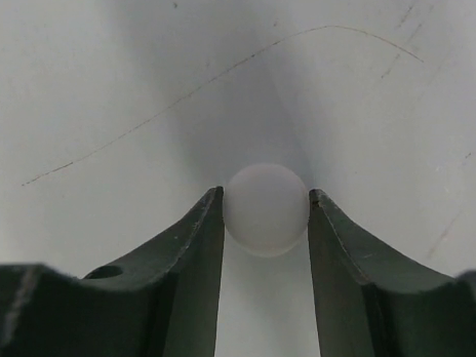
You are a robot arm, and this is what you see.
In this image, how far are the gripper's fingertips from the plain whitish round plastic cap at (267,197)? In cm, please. approx. 0.9 centimeters
